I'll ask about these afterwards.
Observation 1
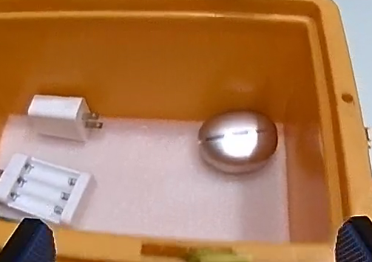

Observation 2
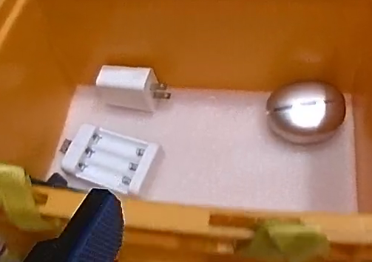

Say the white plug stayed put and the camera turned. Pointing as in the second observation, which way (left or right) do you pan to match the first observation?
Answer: right
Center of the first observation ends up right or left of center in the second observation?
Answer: right
